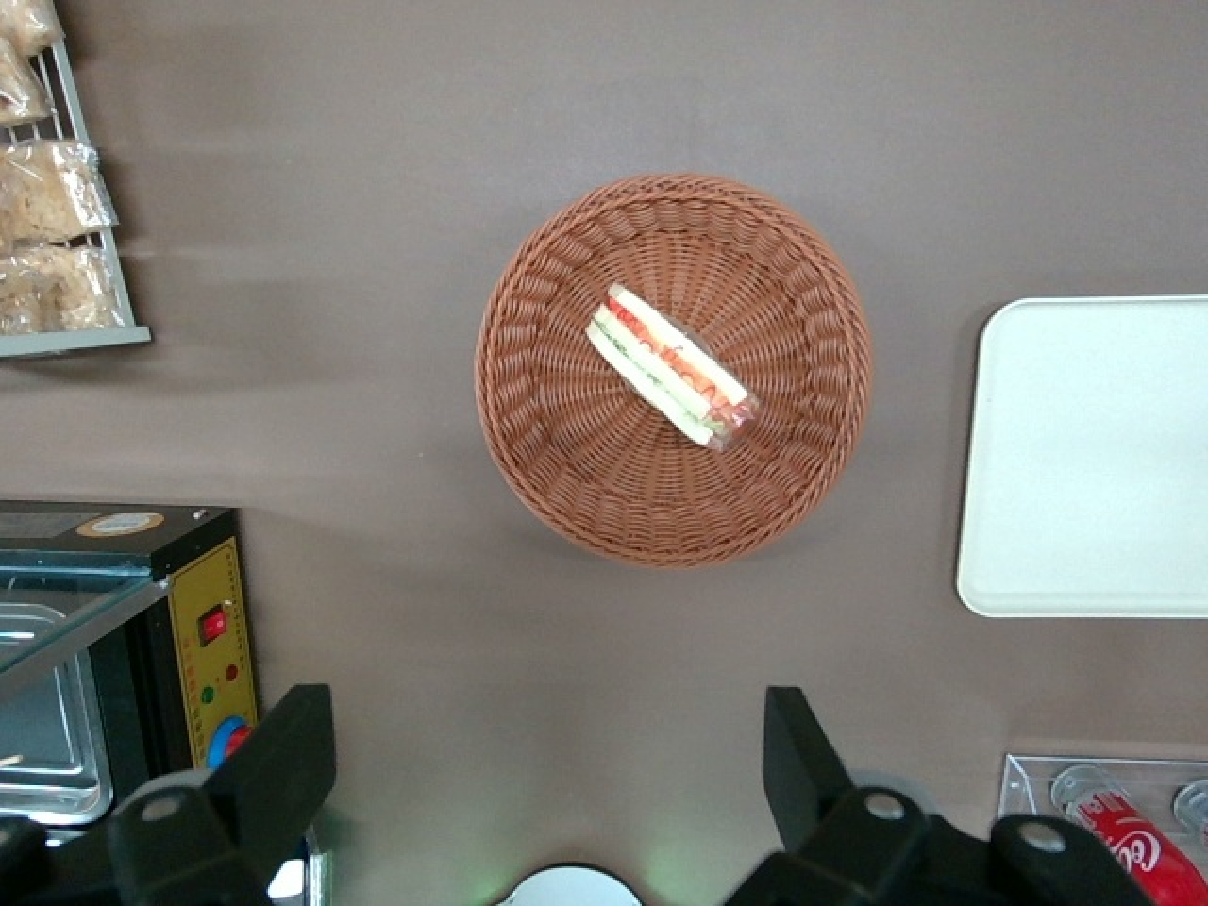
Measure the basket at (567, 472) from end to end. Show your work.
Actual span ≈ 29.1 cm
Endpoints: (476, 370), (871, 370)
Span in the image = 871 - 476 = 395 px
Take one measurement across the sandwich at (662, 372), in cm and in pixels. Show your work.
Actual span ≈ 5.1 cm
Endpoints: (642, 395), (693, 339)
Span in the image = sqrt((693 - 642)^2 + (395 - 339)^2) = 76 px
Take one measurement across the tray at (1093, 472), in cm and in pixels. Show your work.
Actual span ≈ 26.7 cm
Endpoints: (1081, 299), (1081, 616)
Span in the image = 616 - 299 = 317 px
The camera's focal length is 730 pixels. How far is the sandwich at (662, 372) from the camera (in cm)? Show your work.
Distance = focal length * actual span / span in the image = 730 * 5.1 / 76 = 49.0 cm
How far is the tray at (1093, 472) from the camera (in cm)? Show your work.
Distance = focal length * actual span / span in the image = 730 * 26.7 / 317 = 61.5 cm
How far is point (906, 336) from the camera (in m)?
0.58
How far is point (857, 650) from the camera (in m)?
0.65
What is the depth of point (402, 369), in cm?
61.2
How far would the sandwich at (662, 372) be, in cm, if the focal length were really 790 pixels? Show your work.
Distance = focal length * actual span / span in the image = 790 * 5.1 / 76 = 53.0 cm
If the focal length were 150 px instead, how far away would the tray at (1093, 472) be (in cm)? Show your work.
Distance = focal length * actual span / span in the image = 150 * 26.7 / 317 = 12.6 cm
